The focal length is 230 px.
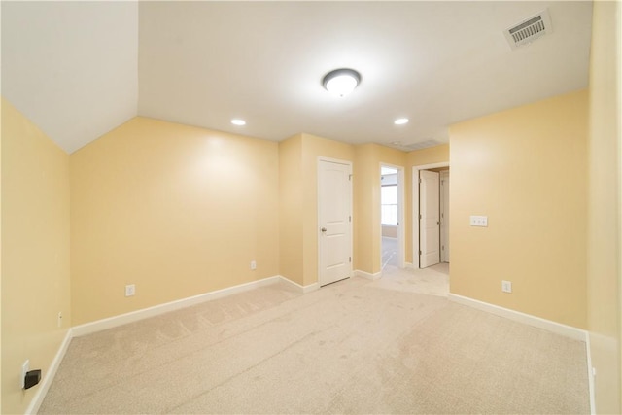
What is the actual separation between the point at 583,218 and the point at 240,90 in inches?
137

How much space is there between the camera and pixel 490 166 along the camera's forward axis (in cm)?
271

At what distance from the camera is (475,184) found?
282cm

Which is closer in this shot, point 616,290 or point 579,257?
point 616,290

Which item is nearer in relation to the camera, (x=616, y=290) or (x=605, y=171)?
(x=616, y=290)

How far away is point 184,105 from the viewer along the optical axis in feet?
7.88

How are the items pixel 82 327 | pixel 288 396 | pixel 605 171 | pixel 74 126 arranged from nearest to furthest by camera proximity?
pixel 605 171, pixel 288 396, pixel 74 126, pixel 82 327

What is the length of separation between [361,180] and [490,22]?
2.88 metres

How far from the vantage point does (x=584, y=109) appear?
2.14m

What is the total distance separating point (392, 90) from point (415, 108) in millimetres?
569

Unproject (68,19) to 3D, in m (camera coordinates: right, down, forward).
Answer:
(-1.15, -0.89, 1.07)

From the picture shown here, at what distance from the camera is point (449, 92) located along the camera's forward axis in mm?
2195

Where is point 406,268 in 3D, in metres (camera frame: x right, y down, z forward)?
(1.96, 1.25, 4.63)

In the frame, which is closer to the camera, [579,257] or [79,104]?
[79,104]

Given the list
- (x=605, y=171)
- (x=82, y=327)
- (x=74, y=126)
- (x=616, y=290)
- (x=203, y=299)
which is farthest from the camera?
(x=203, y=299)

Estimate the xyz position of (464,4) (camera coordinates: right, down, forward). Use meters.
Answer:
(0.84, -1.11, 1.24)

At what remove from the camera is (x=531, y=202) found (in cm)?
244

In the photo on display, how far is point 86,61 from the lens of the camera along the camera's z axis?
4.50 ft

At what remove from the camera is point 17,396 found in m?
1.26

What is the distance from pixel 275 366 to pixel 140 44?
99.7 inches

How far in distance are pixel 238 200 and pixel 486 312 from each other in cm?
359

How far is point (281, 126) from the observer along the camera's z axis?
3146 mm

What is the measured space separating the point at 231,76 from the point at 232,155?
163 centimetres
